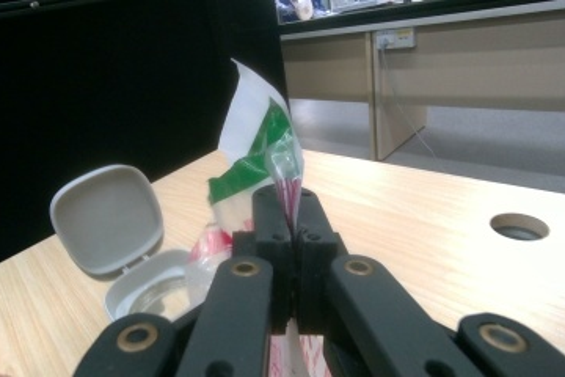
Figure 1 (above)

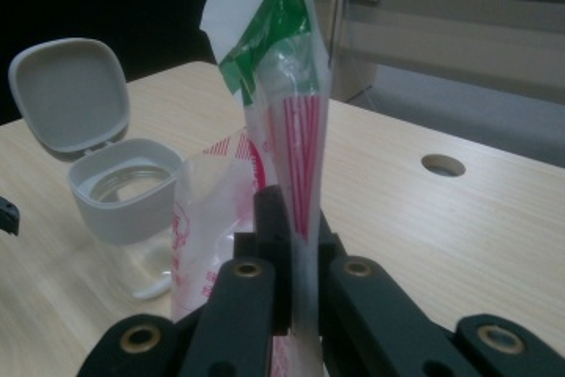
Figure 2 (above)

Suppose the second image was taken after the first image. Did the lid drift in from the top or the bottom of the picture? The bottom
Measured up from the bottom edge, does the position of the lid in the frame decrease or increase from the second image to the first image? Decrease
